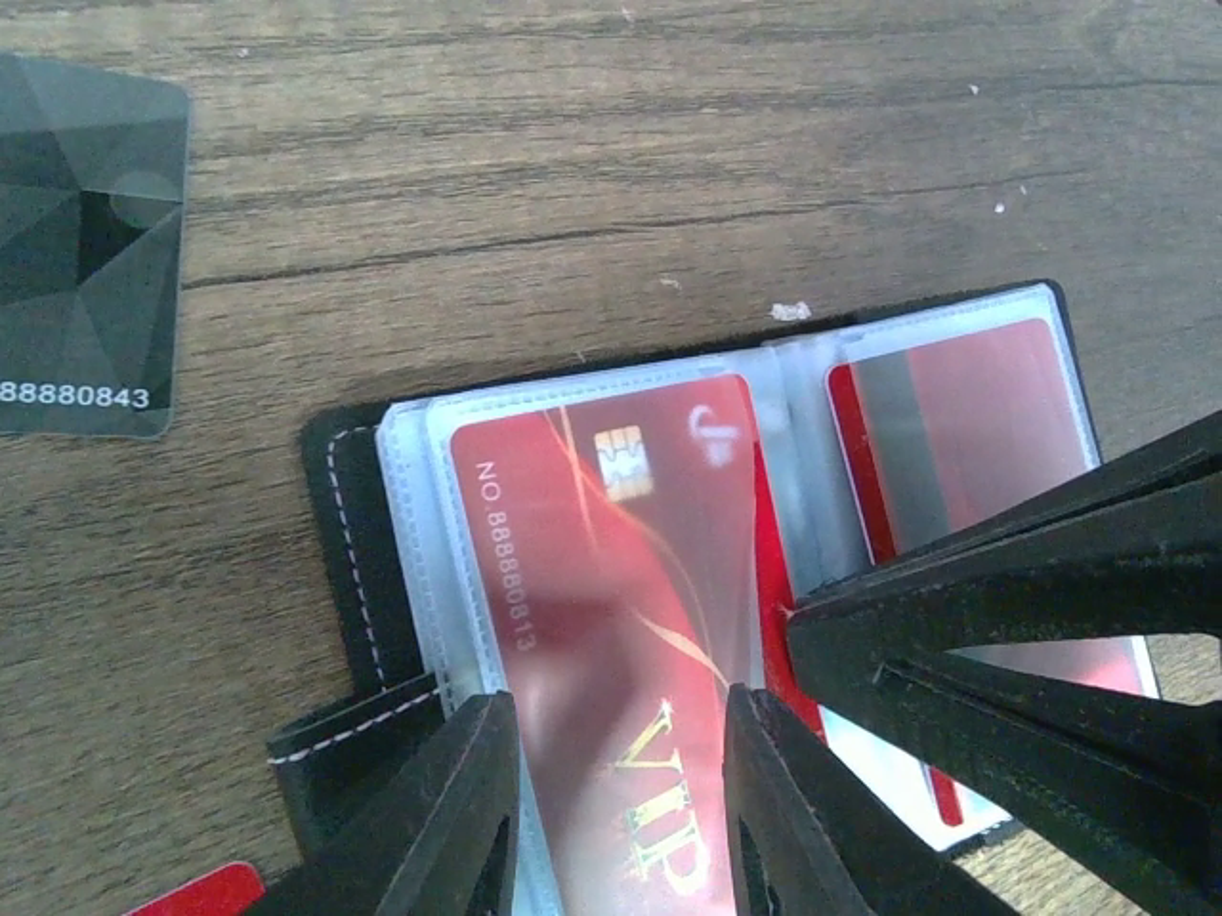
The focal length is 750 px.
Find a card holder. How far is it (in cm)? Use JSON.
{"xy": [344, 533], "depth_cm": 11.4}
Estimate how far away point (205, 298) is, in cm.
11.1
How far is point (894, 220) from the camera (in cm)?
15.4
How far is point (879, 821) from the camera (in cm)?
6.0
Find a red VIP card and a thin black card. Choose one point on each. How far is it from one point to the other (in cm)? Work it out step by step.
Red VIP card: pixel (611, 590), depth ≈ 11.2 cm
Thin black card: pixel (77, 249), depth ≈ 10.5 cm
Gap across the image ≈ 9.1 cm
Depth gap = 11.2 - 10.5 = 0.7 cm
Distance = √(gap across the image² + depth gap²) = √(9.1² + 0.7²) = 9.1 cm
